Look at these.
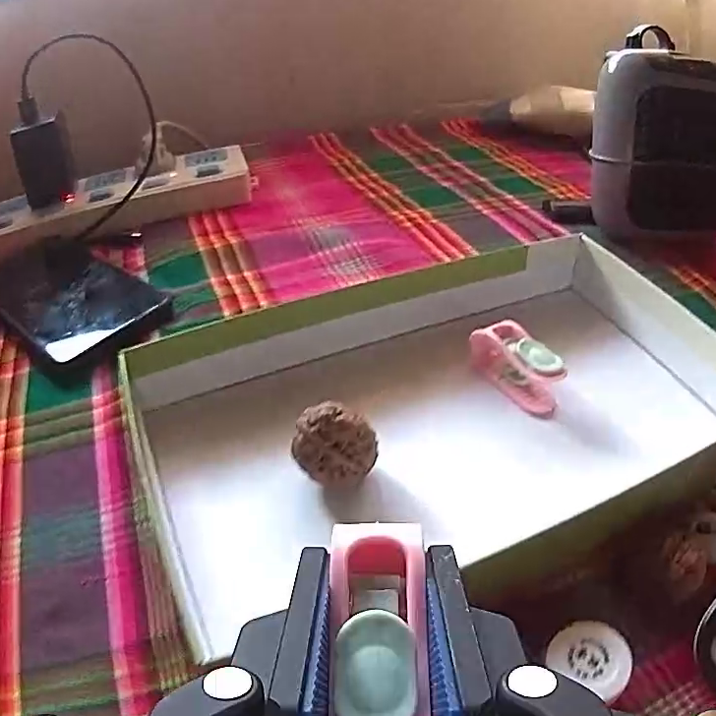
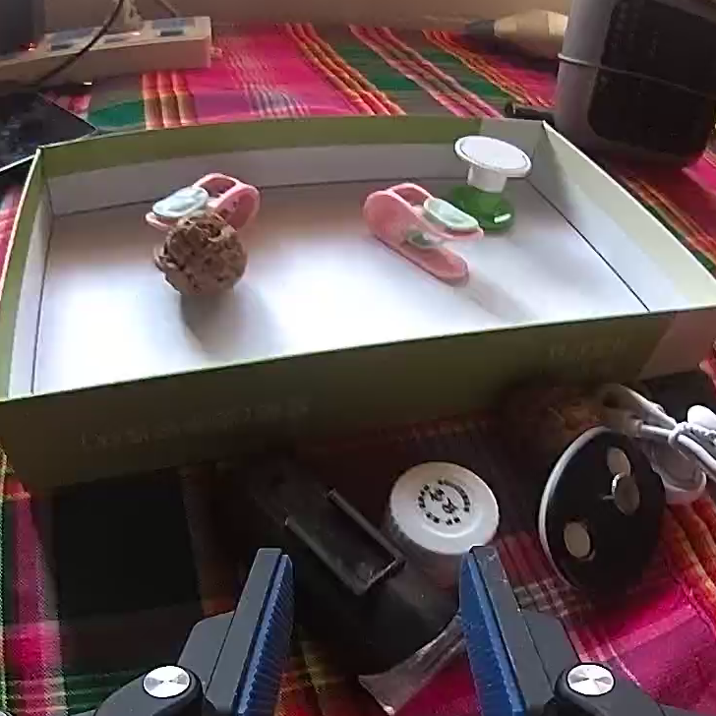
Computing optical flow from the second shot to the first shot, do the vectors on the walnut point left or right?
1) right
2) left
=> 1) right
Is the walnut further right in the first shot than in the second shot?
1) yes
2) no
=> 1) yes
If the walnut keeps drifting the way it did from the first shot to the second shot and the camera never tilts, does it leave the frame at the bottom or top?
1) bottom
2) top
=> 2) top
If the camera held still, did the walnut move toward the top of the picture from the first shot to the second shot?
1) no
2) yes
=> 2) yes
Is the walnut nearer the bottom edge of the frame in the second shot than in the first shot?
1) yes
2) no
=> 2) no
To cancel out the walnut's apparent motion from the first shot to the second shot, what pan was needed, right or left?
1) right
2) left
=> 2) left
